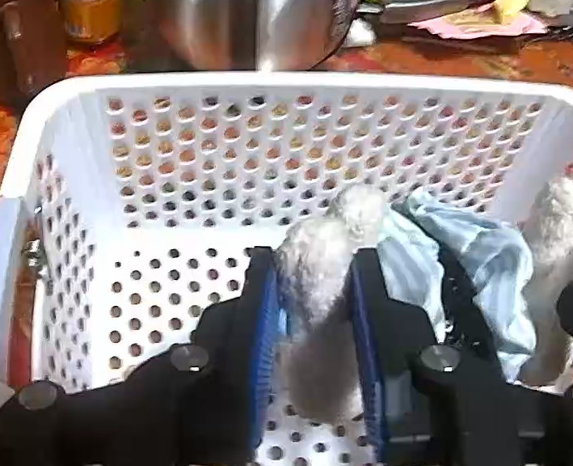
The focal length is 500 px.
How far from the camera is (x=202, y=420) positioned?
78 mm

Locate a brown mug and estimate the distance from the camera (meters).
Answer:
(0, 8), 0.275 meters

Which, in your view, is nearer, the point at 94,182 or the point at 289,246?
the point at 289,246

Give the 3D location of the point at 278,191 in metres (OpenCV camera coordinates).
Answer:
(-0.005, -0.024, 0.285)

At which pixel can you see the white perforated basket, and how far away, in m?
[132, 205], 0.279 m

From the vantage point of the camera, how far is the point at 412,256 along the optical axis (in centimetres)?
13.9

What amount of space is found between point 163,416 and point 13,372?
105 millimetres

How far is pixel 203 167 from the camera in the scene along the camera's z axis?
0.265m

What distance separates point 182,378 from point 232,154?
19.3 cm

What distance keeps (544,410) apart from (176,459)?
5.9 cm

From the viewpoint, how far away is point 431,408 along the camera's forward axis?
77 mm

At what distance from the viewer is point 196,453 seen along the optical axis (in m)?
0.076

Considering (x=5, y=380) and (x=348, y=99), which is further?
(x=348, y=99)

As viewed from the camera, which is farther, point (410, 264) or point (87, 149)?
point (87, 149)

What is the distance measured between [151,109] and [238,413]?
0.589 ft

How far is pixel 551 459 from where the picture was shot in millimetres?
68

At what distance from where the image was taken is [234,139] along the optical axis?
9.92 inches

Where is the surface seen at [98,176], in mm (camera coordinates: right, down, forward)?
(-98, -26, 245)

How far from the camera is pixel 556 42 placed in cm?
51.7
